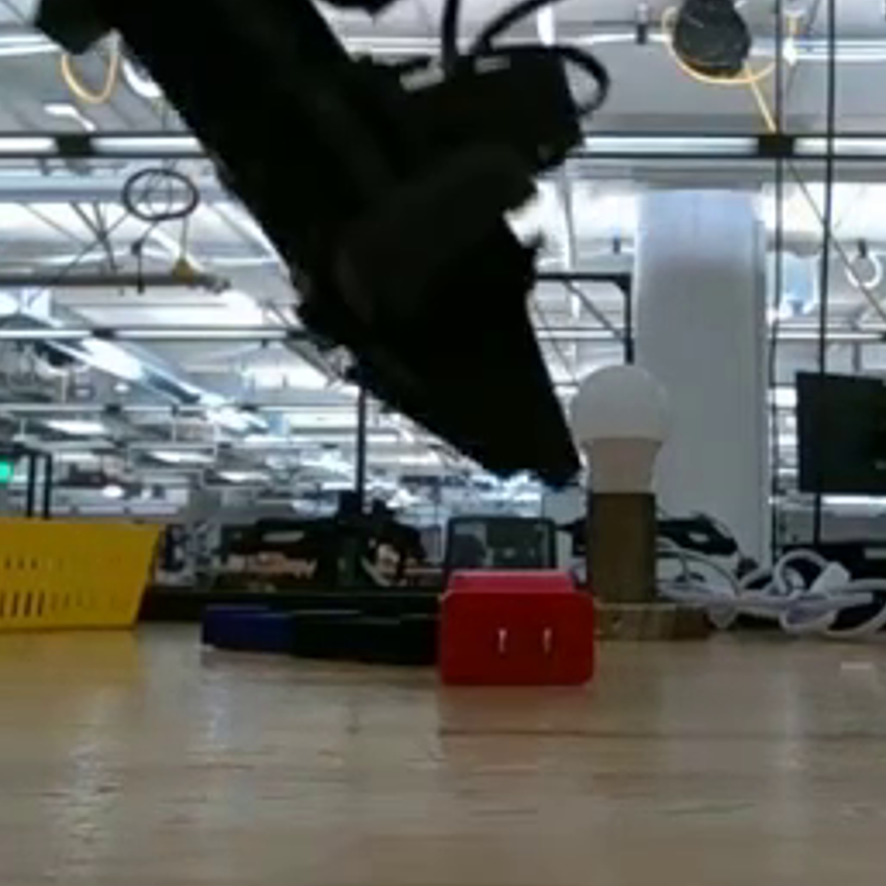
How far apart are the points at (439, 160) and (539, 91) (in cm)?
9.1
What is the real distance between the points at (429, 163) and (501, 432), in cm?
8.7
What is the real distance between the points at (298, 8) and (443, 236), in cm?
11.3
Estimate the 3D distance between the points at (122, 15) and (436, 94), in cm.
9.6
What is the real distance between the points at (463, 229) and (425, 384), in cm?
5.4
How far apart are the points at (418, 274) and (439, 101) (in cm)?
9.6
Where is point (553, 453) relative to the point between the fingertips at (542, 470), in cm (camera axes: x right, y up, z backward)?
0.5, 0.6, 4.2
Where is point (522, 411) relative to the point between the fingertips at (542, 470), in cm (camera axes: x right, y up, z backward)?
-0.4, 1.8, 5.0
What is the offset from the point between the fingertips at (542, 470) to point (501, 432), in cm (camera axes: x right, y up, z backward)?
-1.0, 1.2, 5.1
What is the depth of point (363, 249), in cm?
28.1
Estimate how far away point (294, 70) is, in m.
0.339
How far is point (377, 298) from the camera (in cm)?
28.3
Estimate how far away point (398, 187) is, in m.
0.284
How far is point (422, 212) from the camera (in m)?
0.285
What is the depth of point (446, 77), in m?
0.357
